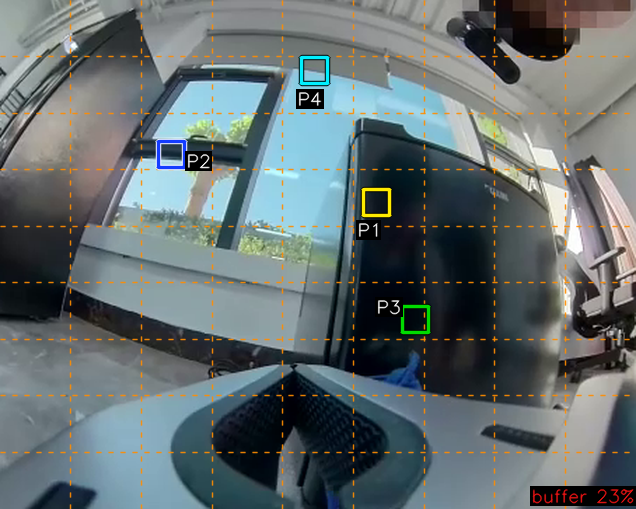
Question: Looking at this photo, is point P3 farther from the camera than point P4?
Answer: nope

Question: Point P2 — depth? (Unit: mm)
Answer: Roughly 1124 mm.

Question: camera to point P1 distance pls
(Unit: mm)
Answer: Estimated at 226 mm.

